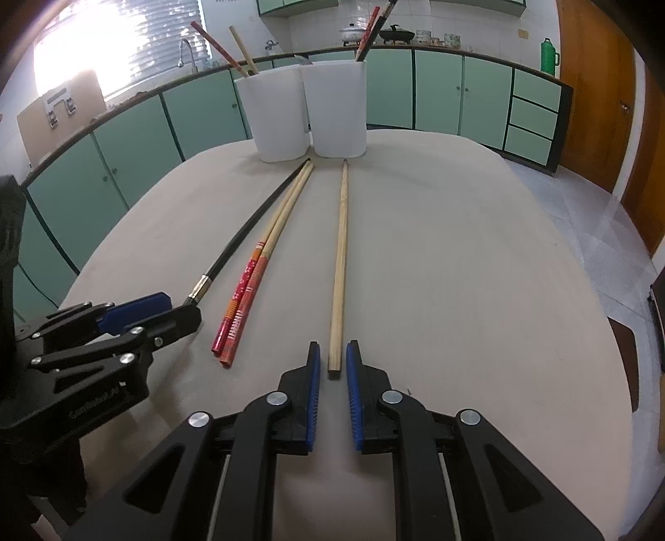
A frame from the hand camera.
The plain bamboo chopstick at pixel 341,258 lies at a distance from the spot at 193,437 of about 0.135 m.
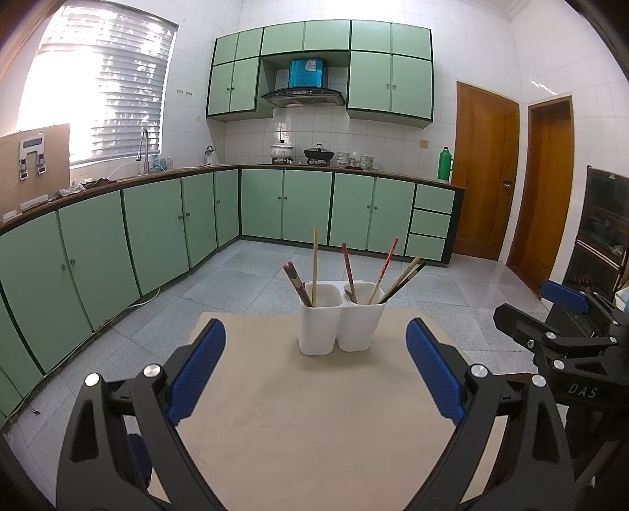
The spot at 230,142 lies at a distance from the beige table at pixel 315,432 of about 3.130 m.
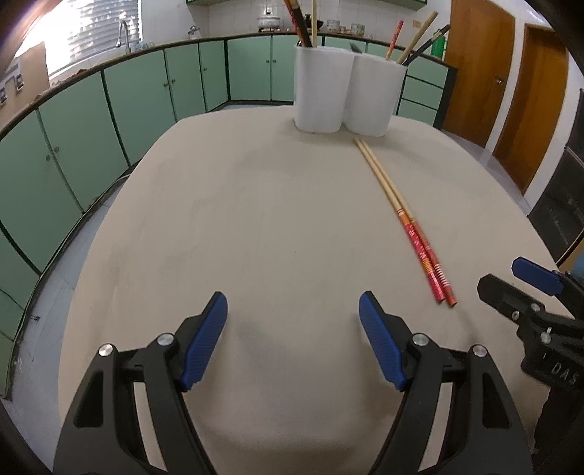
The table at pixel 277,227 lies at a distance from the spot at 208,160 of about 0.136 m.
